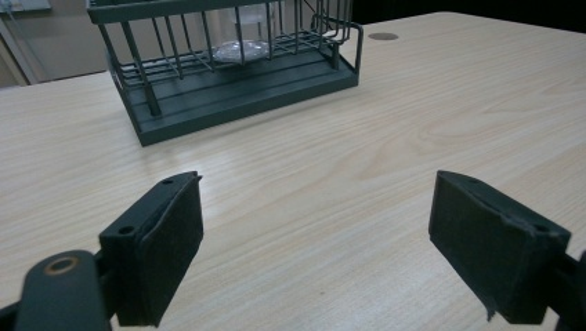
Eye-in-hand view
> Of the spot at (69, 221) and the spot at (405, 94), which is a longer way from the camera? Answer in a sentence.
Comparing how far the spot at (69, 221) and the spot at (405, 94) are from the camera, the farther is the spot at (405, 94).
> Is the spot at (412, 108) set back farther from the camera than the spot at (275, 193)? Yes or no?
Yes
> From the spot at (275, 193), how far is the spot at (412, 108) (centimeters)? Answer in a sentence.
Going straight from the spot at (275, 193) to the spot at (412, 108) covers 17 cm.
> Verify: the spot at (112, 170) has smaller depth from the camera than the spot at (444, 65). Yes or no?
Yes
